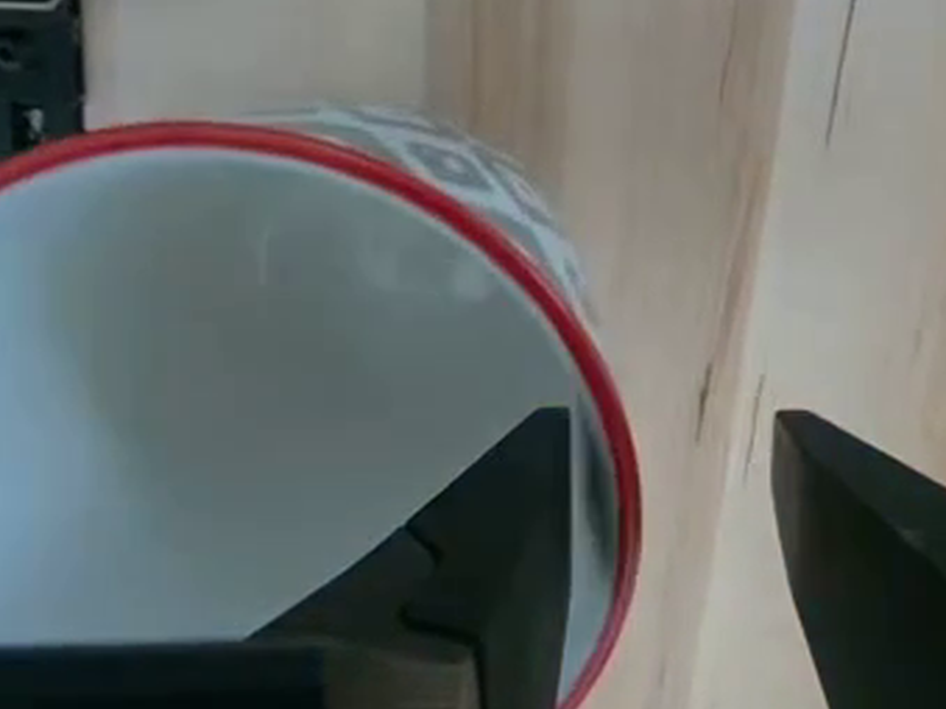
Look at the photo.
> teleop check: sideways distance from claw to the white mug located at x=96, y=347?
Left: 3.2 in
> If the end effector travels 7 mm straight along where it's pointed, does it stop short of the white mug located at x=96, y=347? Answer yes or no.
Yes
